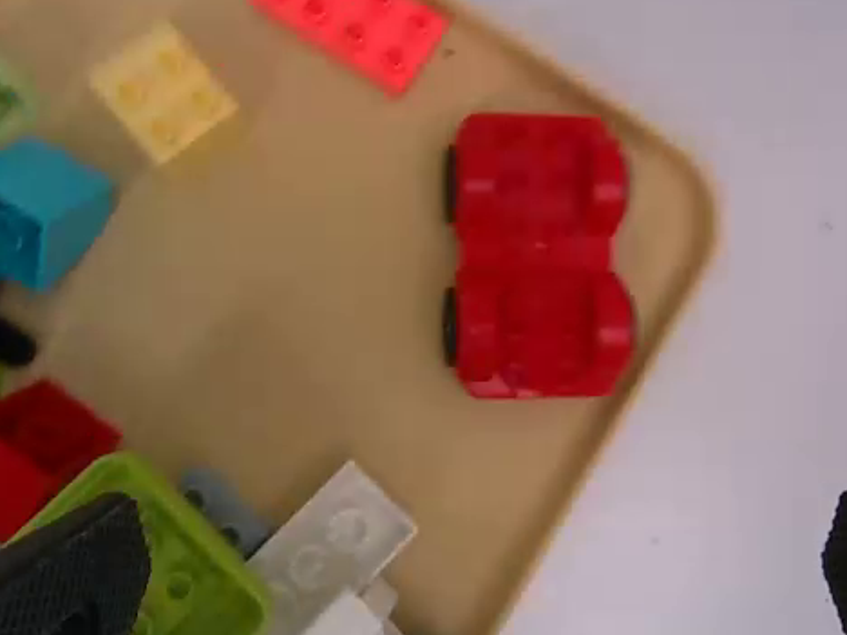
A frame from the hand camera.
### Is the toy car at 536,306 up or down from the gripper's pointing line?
down

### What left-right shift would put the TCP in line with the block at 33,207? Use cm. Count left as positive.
13.5

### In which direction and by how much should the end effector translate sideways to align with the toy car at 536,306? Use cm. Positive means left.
-1.6

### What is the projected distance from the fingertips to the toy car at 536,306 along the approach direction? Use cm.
13.2

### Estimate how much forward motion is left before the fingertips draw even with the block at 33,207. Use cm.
12.6

